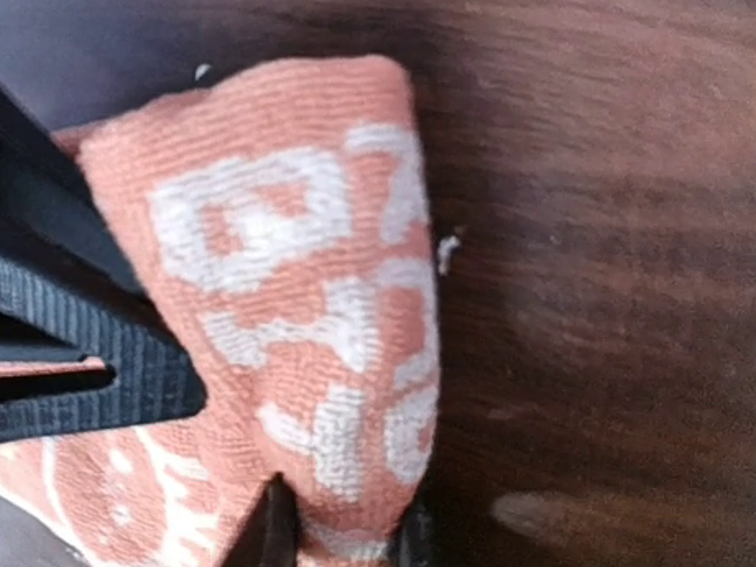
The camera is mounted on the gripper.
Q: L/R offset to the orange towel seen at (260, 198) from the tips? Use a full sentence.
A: Laterally, the orange towel lies away from the gripper tips by 1.1 centimeters left.
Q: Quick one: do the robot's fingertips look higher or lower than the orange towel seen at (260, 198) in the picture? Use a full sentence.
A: In the picture, the robot's fingertips appear lower than the orange towel seen at (260, 198).
